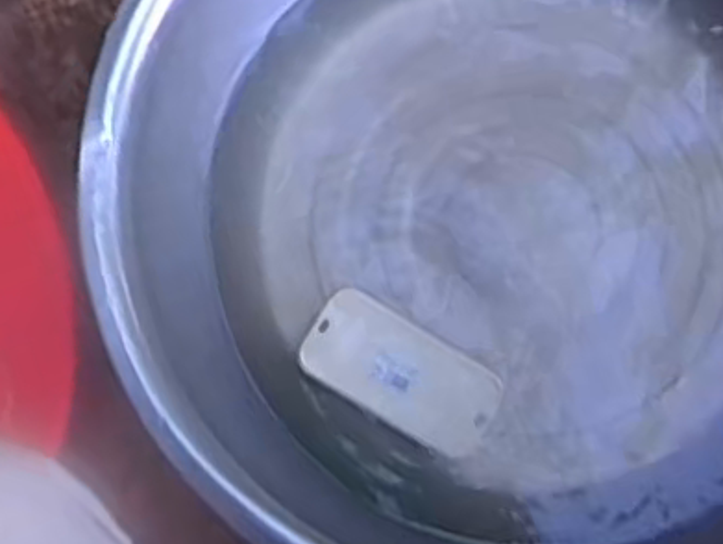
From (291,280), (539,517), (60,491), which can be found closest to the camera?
(60,491)

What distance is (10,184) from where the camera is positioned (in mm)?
766

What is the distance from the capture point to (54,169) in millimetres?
756

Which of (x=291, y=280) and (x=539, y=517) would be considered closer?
(x=539, y=517)

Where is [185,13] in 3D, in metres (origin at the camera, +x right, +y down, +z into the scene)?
(-0.112, -0.164, 0.668)

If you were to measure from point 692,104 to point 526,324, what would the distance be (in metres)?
0.20

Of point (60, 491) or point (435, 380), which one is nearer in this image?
point (60, 491)

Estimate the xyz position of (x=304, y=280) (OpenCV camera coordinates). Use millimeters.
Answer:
(-42, 6, 764)

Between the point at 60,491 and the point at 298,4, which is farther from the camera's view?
the point at 298,4

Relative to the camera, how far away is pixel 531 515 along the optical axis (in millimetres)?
693

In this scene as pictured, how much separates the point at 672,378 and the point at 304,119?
319 mm

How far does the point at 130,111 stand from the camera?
25.39 inches

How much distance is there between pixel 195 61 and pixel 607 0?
31.0cm

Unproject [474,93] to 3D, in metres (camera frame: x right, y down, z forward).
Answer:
(0.083, -0.132, 0.784)

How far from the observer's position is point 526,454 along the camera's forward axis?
2.322 ft

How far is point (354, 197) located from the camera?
77.1 cm

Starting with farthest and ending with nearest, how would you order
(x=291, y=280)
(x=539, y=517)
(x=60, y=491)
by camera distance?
(x=291, y=280) > (x=539, y=517) > (x=60, y=491)

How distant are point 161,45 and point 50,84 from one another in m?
0.16

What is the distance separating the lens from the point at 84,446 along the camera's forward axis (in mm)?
714

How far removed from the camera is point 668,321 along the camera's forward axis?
74.9 cm

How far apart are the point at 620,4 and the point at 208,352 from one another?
0.39m

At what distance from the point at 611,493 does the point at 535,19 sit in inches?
13.63

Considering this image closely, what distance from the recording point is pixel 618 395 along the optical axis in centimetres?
73.0
